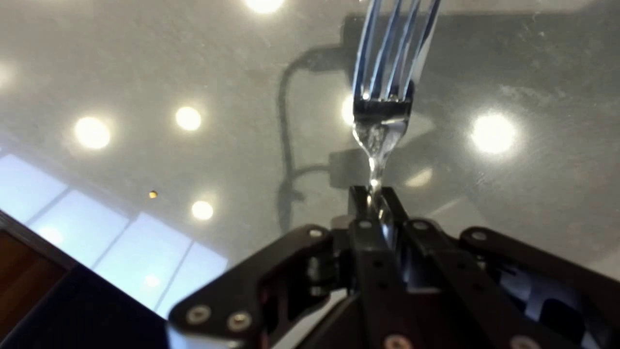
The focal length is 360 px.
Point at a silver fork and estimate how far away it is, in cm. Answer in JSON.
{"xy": [381, 97], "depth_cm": 15.1}
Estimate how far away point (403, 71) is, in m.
0.147
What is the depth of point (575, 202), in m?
0.275
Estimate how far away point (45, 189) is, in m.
0.327
